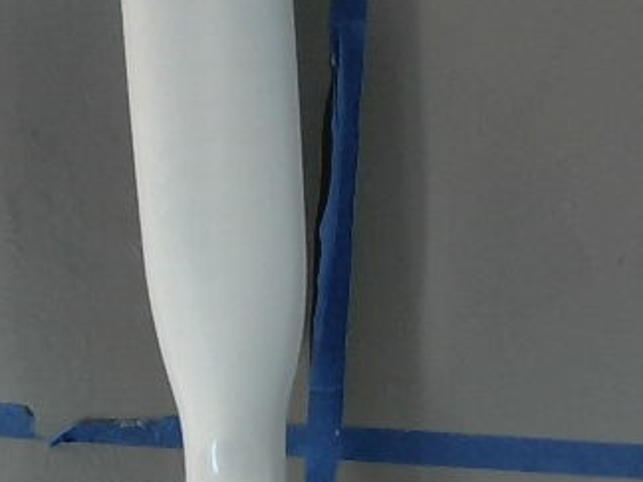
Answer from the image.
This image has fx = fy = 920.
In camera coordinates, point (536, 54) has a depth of 0.261 m.
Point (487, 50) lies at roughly 0.261 m from the camera.
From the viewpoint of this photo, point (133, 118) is 0.216 m away.
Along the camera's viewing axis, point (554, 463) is 0.258 m out.
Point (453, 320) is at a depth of 0.258 m.
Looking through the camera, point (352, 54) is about 0.259 m away.
